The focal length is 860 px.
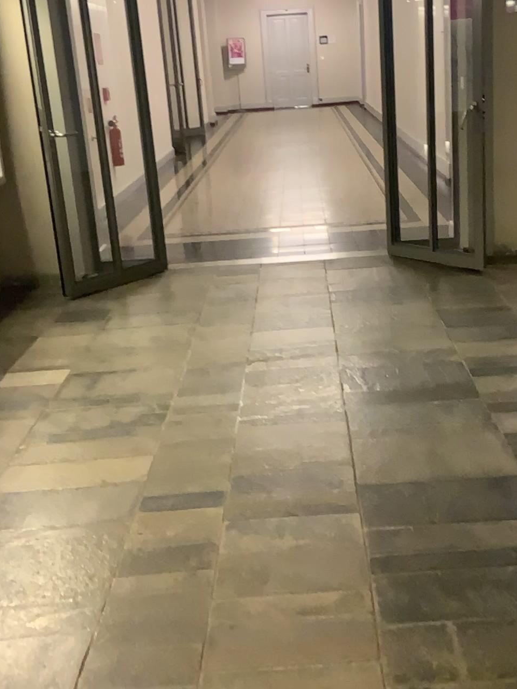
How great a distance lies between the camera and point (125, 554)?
9.12 feet

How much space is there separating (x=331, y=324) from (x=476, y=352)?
0.88 meters

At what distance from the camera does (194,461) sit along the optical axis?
334 centimetres

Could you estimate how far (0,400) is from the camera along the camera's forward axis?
4.09 meters

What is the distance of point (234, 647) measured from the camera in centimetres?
231

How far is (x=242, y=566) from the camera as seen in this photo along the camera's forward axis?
8.72 ft

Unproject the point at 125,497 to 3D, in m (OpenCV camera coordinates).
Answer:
(-0.47, 0.54, 3.12)

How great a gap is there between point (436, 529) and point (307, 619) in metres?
0.57

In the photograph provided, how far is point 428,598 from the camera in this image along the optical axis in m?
2.42

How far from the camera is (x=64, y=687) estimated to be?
7.35ft

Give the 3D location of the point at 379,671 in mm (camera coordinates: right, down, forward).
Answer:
(300, 800, 2179)

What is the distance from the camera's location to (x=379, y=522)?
9.24 ft

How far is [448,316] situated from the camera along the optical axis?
4.68 m

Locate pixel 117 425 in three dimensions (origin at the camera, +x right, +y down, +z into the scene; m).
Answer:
(-0.59, 0.34, 3.72)
